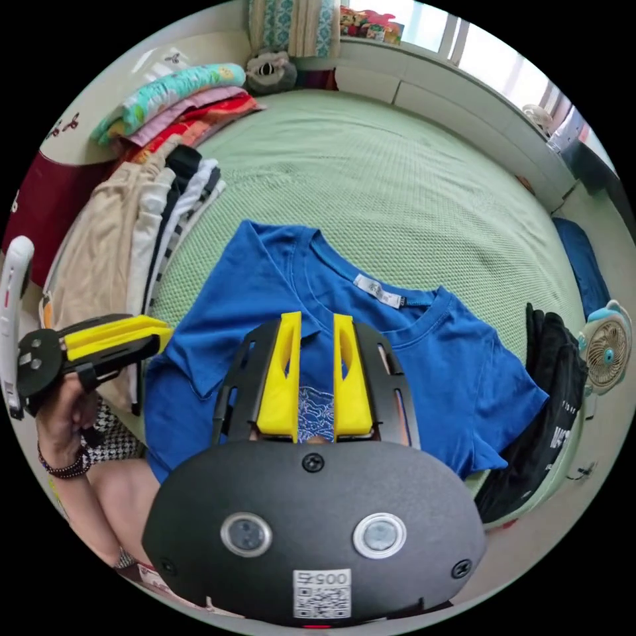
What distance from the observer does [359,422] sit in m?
0.062

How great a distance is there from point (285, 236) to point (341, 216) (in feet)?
0.303

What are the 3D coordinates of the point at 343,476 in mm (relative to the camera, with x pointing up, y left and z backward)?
(-43, -6, -41)

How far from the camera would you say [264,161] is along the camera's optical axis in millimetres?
283

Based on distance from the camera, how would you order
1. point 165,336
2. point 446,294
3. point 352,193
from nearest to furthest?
point 165,336, point 446,294, point 352,193

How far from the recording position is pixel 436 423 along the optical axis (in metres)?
0.182

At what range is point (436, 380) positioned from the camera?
19.6 cm

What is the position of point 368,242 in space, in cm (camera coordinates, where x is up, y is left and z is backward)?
(11.3, -6.6, -24.1)

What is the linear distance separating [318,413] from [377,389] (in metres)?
0.138

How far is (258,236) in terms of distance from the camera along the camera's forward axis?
22.1 centimetres

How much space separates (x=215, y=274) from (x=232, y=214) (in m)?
0.117

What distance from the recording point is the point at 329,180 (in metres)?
0.269

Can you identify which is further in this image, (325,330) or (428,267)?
(428,267)

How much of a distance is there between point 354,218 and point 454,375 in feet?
0.846

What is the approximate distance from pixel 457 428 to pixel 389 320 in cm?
17.3

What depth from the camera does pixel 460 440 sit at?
0.173 meters

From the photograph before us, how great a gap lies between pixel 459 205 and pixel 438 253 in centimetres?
18.8

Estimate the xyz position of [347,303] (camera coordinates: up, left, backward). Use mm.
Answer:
(22, -31, -214)

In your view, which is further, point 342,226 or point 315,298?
point 342,226

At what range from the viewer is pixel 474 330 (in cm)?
20.7

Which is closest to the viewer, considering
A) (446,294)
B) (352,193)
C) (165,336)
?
(165,336)

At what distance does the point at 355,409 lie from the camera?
2.61 inches
